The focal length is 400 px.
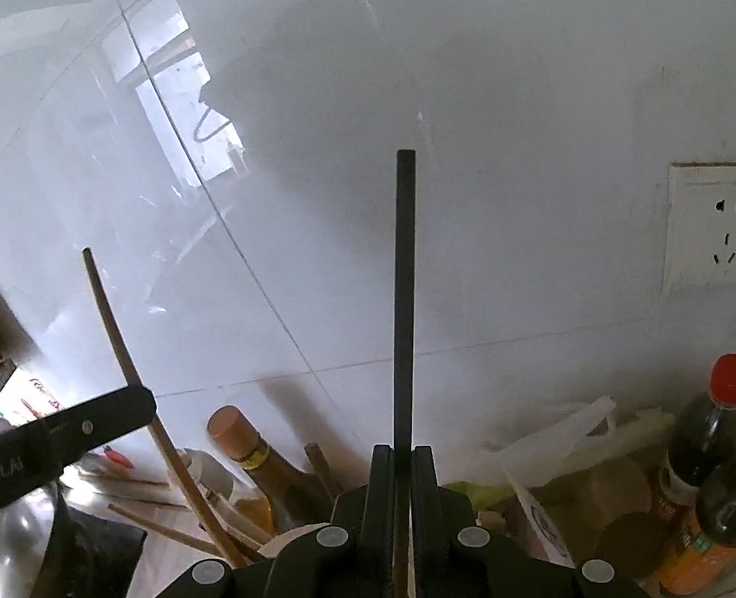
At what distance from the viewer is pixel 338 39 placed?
0.571 feet

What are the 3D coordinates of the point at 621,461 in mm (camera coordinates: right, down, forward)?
(214, 132, 268)

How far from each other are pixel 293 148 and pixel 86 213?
18.8 cm

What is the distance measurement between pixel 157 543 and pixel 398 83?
0.611 m

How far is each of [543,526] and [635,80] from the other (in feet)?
0.880

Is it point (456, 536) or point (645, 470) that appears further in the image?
point (645, 470)

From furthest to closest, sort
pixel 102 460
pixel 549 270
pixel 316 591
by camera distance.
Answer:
pixel 102 460 > pixel 549 270 > pixel 316 591

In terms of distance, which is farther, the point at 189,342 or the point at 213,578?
the point at 189,342

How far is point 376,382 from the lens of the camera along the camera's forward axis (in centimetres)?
30.9

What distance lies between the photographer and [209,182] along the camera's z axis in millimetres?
233

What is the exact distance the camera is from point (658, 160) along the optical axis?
0.560ft

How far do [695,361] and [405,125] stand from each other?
0.905 feet

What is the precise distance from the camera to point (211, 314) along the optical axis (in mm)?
298

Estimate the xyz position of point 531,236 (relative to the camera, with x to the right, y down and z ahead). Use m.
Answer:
(0.094, -0.038, 0.217)

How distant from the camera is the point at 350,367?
30.5cm

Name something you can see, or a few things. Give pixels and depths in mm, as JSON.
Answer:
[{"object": "red-capped sauce bottle", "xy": [710, 433], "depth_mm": 191}]

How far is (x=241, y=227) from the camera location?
24.9 cm

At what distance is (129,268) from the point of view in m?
0.285
